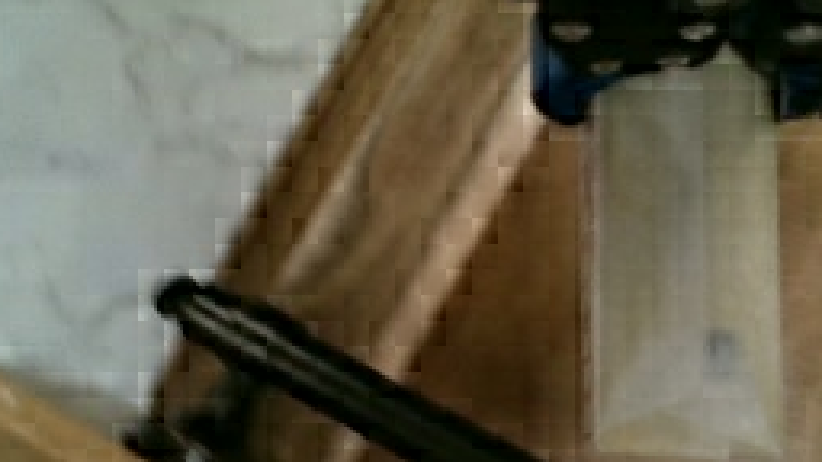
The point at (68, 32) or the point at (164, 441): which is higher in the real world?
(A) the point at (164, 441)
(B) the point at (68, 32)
A
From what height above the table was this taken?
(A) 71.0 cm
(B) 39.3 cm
B
